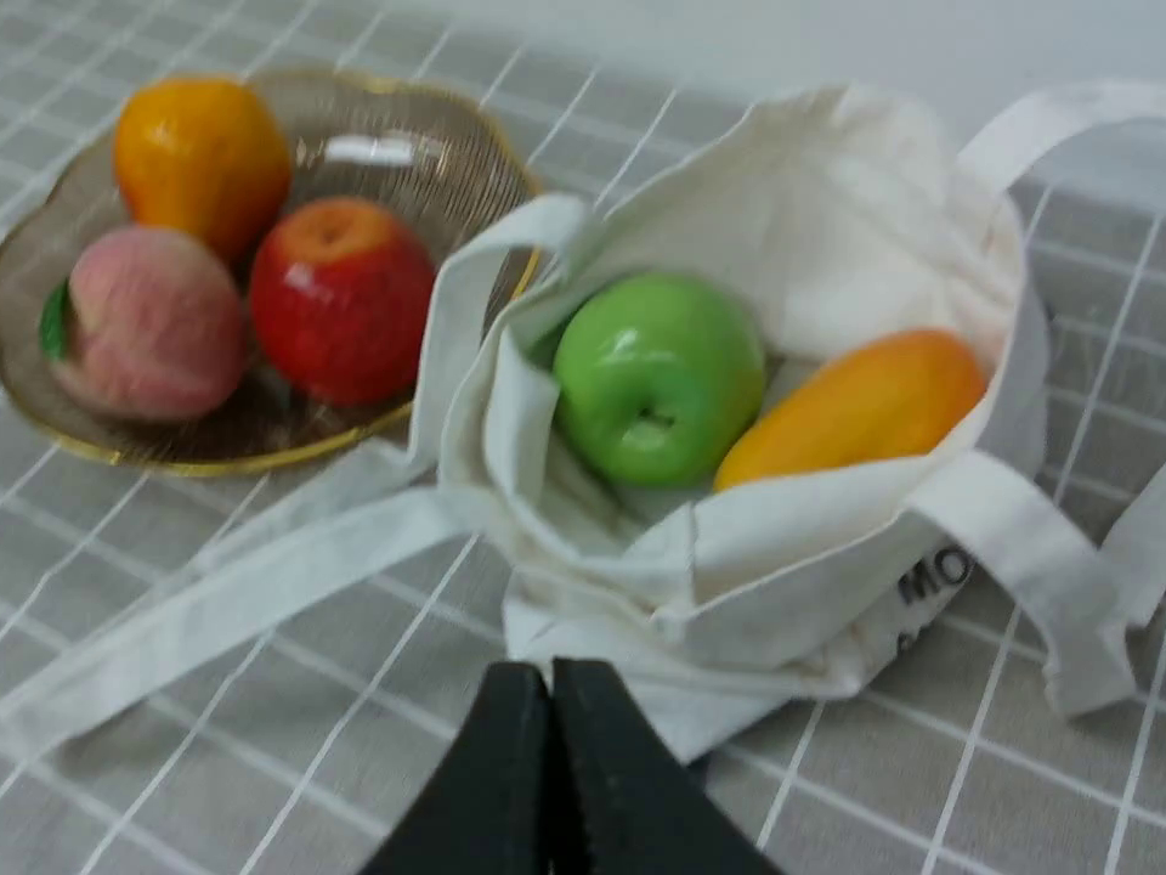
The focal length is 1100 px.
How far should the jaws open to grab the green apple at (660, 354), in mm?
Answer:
About 75 mm, judging by the image.
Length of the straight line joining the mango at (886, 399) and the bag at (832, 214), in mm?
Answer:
Roughly 115 mm in a straight line.
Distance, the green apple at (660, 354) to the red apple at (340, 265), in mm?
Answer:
It comes to 134 mm.
